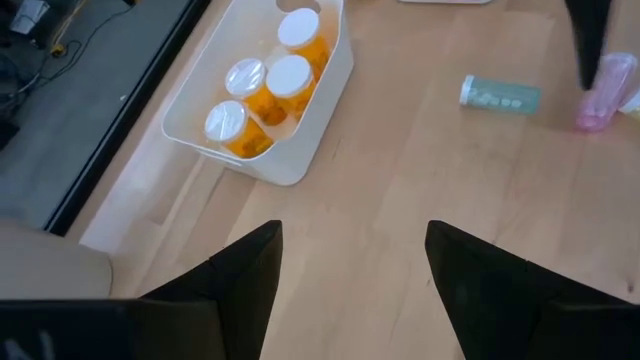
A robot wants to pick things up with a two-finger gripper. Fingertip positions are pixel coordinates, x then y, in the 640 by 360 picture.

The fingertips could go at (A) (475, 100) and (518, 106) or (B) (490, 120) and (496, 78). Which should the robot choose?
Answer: B

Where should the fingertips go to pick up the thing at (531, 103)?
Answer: [[492, 120], [501, 79]]

